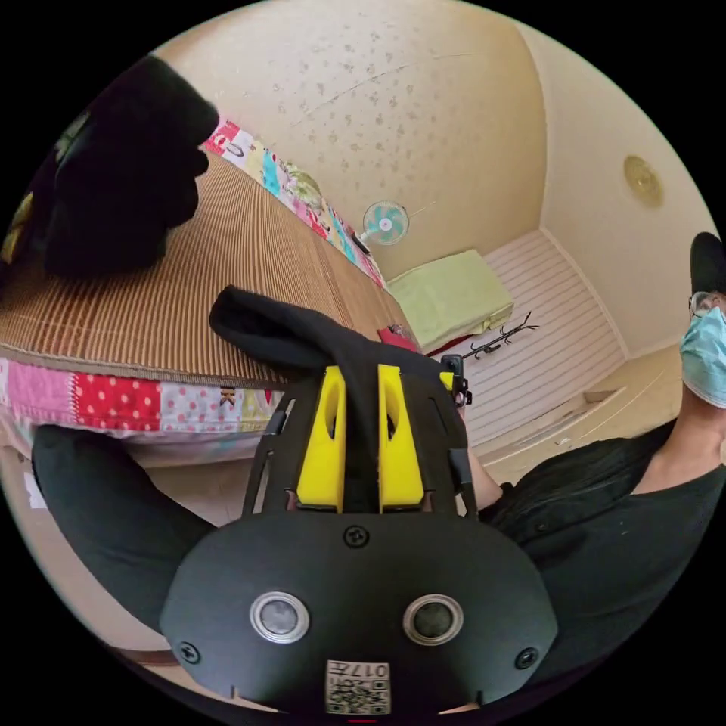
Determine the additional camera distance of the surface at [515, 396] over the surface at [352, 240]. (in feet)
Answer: It's 2.5 ft farther away.
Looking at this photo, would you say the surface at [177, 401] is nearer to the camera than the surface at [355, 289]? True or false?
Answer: True.
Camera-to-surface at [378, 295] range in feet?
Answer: The depth is 4.2 ft.
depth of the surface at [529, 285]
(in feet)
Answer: The surface at [529, 285] sits about 7.0 ft away.
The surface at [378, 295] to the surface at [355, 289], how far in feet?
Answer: My estimate is 1.1 ft.
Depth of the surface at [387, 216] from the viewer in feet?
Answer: Close to 4.6 ft.
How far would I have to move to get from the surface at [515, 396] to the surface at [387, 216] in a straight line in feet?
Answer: Approximately 7.8 ft.
